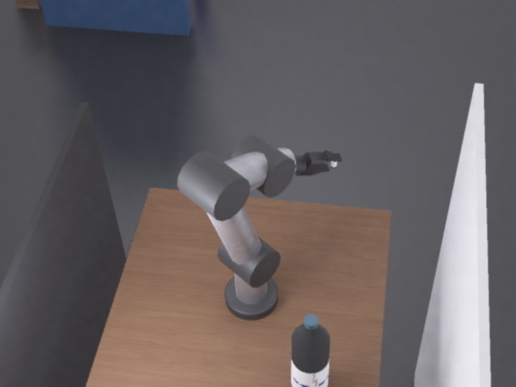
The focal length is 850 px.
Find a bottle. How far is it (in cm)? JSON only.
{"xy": [310, 354], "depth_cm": 190.0}
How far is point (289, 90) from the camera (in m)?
4.212
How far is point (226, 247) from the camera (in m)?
2.052
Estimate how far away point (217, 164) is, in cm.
183.3
